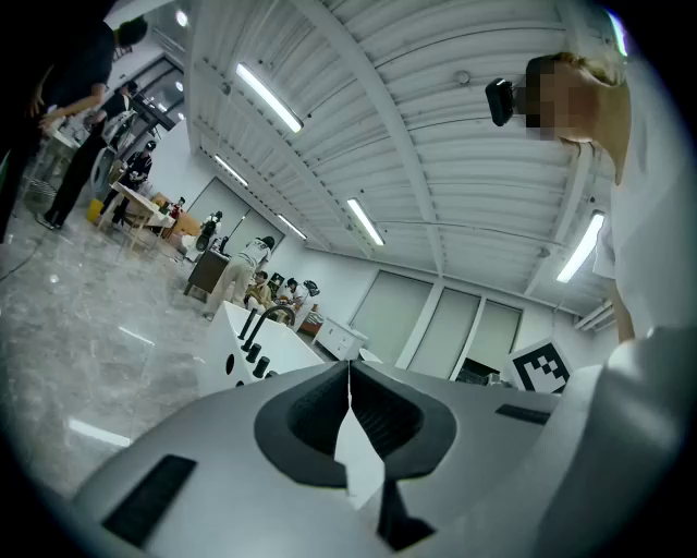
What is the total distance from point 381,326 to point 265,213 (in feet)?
16.31

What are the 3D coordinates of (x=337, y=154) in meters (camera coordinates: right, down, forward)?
(-0.178, -1.908, 2.127)

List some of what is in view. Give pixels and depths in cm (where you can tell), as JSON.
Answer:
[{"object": "black faucet", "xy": [254, 332], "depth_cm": 72.2}, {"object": "grey floor", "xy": [76, 350]}, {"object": "white bathtub", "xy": [285, 343], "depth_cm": 150.3}]

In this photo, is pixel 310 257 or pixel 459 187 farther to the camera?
pixel 310 257

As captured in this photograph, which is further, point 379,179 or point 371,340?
point 371,340

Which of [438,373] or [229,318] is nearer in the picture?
[229,318]

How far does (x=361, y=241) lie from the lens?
4.12m

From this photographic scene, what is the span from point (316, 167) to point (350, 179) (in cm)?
70.8

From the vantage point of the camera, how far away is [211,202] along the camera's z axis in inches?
155.02

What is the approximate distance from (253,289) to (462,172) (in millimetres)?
3549

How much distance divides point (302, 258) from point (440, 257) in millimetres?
4854

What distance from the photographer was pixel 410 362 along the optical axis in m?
3.01

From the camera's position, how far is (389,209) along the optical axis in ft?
9.18

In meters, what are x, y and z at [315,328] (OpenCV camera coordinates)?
(-0.926, 1.338, 4.392)

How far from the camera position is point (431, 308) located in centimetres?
323.3

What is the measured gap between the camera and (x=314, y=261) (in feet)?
19.42

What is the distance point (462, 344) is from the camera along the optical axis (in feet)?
8.70

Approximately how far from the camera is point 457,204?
1883mm
